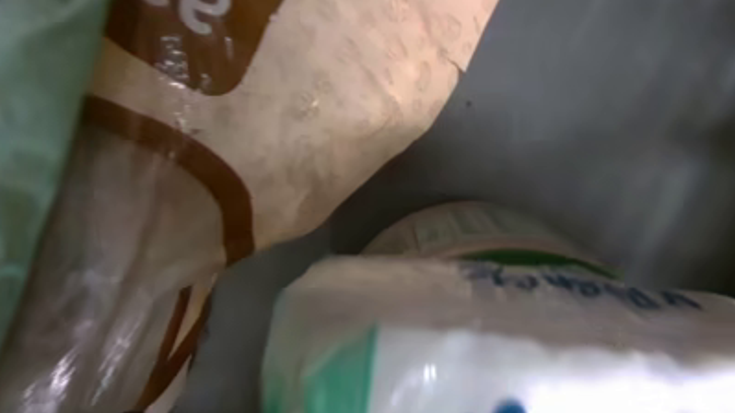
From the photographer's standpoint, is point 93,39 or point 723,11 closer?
point 93,39

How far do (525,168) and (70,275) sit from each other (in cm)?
10.2

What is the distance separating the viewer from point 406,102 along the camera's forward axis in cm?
13.4

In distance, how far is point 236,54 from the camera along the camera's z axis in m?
0.11

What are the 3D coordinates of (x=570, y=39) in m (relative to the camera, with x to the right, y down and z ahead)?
(0.050, -0.041, 0.145)

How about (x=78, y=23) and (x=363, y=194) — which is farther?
(x=363, y=194)

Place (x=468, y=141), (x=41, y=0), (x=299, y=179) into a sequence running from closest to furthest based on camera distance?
(x=41, y=0) → (x=299, y=179) → (x=468, y=141)

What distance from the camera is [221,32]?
0.357ft

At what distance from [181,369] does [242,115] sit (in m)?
0.08

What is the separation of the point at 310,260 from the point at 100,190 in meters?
0.06

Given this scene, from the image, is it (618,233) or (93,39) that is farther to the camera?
(618,233)

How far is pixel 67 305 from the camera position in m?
0.11

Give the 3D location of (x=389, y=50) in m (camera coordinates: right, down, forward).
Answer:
(0.005, -0.033, 0.129)

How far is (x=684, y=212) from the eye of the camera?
0.487 ft

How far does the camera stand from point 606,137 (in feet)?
0.48

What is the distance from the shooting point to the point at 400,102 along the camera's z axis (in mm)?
134

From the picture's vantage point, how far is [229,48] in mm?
110

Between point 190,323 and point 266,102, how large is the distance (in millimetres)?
62

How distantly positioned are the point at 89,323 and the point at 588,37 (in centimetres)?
12.6

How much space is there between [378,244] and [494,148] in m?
0.04

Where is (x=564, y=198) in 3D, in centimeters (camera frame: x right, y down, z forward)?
(5.1, -0.2, 15.1)

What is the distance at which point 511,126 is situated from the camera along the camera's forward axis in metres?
0.15

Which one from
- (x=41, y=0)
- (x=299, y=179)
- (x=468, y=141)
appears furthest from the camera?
(x=468, y=141)
